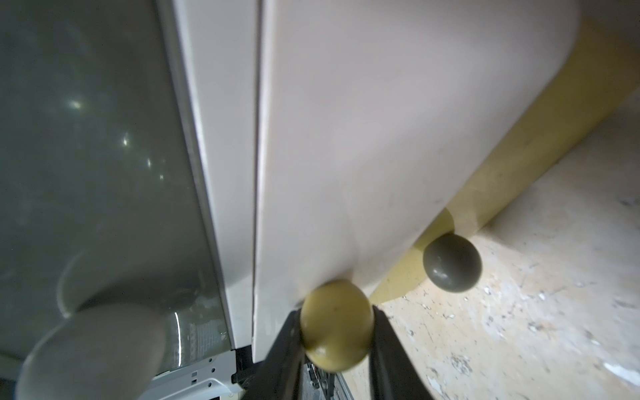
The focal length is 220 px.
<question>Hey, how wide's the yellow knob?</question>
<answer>2.6 cm</answer>
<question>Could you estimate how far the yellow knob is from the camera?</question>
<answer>7.6 cm</answer>
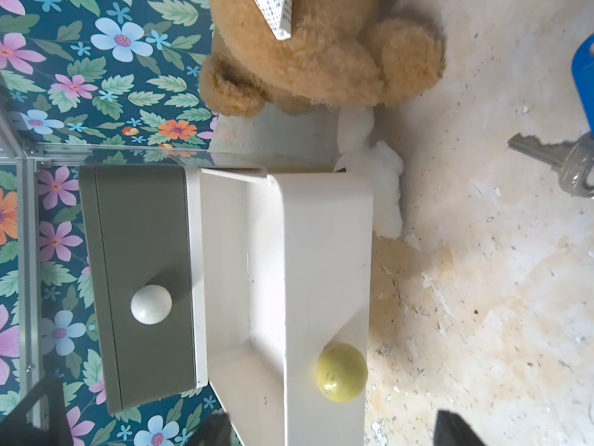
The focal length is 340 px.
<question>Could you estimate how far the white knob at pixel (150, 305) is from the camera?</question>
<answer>26.7 cm</answer>
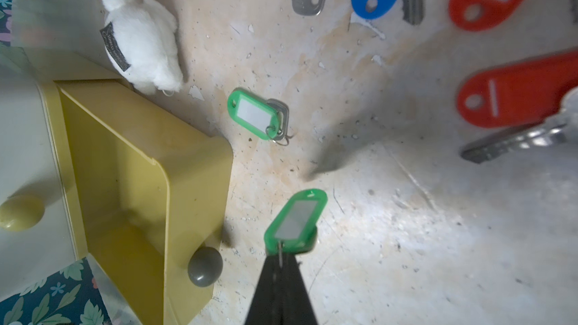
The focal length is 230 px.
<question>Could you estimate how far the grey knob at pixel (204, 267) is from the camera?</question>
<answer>18.5 cm</answer>
